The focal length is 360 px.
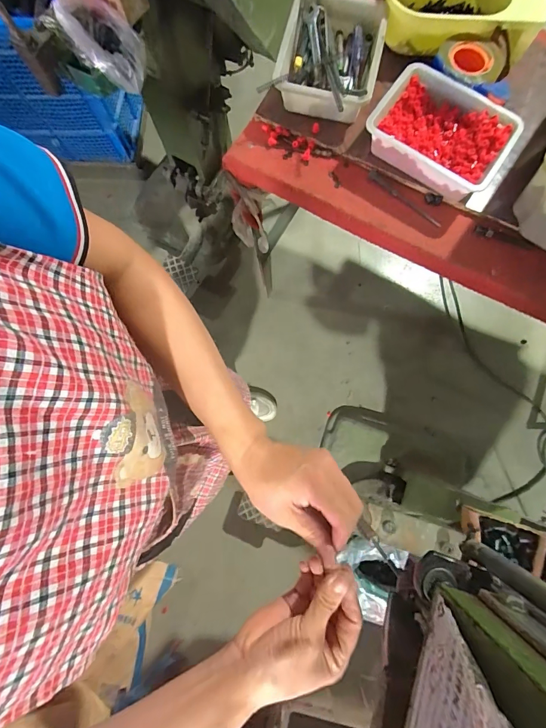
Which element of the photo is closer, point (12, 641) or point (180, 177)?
point (12, 641)

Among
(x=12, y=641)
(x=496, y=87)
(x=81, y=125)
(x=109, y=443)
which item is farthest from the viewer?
(x=81, y=125)

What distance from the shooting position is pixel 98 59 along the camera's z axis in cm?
70.1

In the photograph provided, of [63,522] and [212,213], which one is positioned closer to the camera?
[63,522]

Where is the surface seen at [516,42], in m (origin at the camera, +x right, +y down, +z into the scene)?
(0.458, -0.606, 0.614)

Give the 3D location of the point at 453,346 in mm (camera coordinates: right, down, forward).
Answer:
(695, -72, 1349)

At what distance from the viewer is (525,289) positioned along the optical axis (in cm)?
61.6

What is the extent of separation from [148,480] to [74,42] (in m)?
0.876

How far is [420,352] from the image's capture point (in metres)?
1.330

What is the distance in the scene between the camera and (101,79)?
0.734 meters

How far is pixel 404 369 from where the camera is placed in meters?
1.326

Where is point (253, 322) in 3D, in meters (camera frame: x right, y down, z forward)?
(-0.076, -0.173, 1.451)

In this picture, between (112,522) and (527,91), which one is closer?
(112,522)

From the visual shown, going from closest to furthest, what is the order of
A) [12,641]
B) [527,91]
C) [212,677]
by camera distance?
[12,641] < [212,677] < [527,91]

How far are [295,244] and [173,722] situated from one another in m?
1.340

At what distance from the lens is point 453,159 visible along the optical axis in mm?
620

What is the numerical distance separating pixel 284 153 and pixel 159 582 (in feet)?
4.236

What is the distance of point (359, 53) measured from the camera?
63.4 centimetres

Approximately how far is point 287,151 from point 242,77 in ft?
2.458

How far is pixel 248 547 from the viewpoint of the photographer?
1.289 metres

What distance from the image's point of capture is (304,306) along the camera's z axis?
4.692ft

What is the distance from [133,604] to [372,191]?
1.336 meters

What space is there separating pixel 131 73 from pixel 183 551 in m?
1.380
